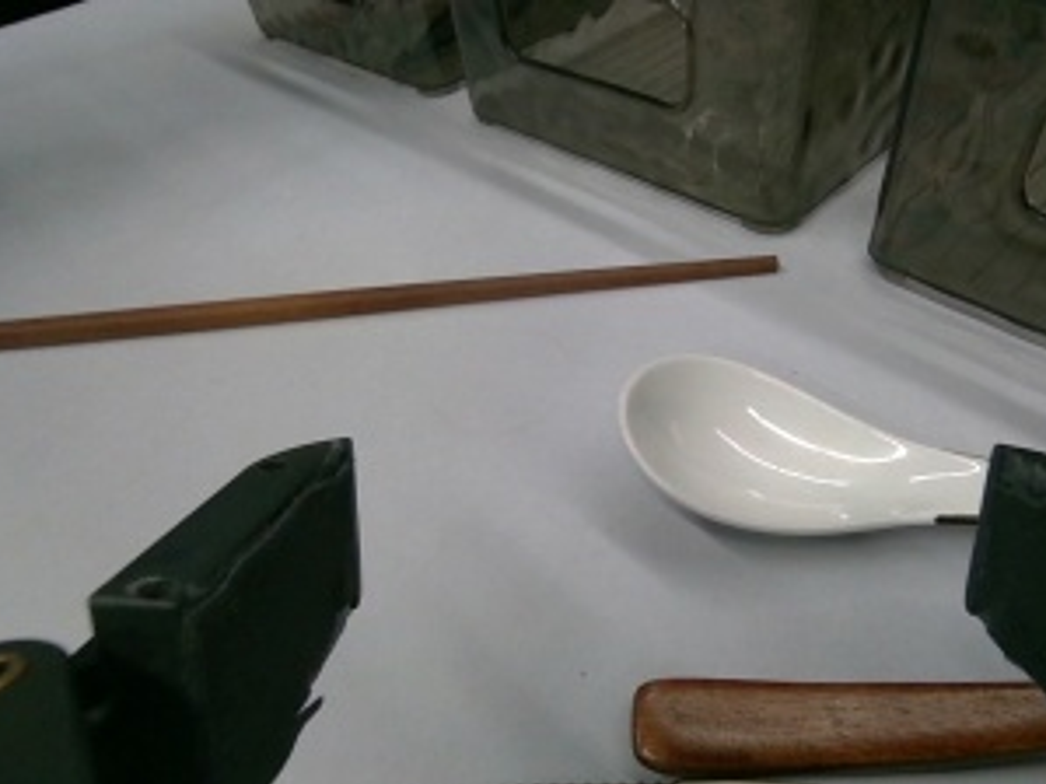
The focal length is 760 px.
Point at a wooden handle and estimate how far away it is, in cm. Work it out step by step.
Pixel: (844, 722)
Edge pixels: (851, 684), (851, 768)
Apparent span = 768 - 684 = 84 px
Actual span: about 1.3 cm
Depth = focal length * actual span / apparent span = 760 * 1.3 / 84 = 11.8 cm
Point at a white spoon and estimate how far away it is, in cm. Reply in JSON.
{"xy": [774, 453], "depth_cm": 16.6}
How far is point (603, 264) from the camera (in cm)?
23.1
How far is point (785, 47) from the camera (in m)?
0.193
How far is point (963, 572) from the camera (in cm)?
15.0
